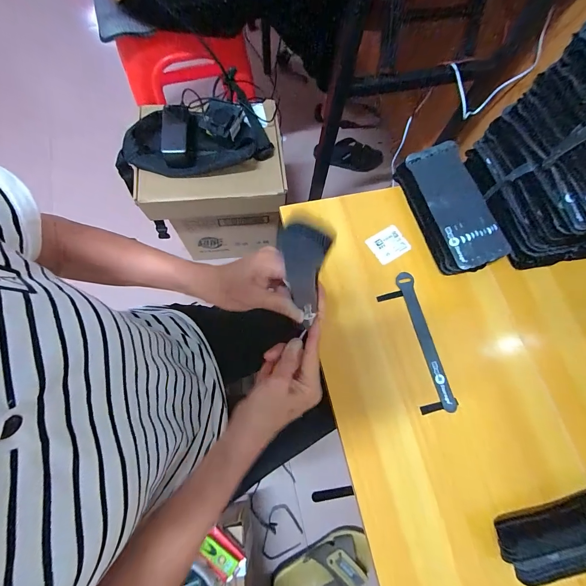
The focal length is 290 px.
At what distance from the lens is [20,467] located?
161mm

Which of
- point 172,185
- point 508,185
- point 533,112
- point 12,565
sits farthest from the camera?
point 172,185

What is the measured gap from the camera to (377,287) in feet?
1.460

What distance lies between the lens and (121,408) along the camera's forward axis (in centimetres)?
23.4

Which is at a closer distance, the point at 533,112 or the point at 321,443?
the point at 533,112

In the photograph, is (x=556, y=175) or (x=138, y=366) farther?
(x=556, y=175)

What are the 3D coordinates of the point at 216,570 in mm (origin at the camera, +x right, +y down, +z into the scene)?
(-149, 539, 574)

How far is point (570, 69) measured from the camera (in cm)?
33.7

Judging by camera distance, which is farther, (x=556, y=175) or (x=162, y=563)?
(x=556, y=175)

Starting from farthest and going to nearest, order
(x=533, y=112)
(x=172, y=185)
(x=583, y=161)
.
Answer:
(x=172, y=185)
(x=533, y=112)
(x=583, y=161)

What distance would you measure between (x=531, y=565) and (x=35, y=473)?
0.469 metres

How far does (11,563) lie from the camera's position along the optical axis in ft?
0.478

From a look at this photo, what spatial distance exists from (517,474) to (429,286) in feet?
0.883

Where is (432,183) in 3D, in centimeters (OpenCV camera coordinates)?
(22.4, -17.5, 47.2)

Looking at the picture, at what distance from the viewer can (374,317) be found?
0.434 m

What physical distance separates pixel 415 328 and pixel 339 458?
0.553 metres

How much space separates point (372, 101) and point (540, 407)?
3.414ft

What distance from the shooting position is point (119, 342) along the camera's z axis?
256mm

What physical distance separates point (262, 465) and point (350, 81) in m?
1.099

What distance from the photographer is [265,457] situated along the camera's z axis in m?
0.460

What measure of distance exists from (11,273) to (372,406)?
391 millimetres

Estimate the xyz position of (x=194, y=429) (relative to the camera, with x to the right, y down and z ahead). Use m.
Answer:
(-0.116, 0.160, 0.346)

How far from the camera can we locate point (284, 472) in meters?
0.804
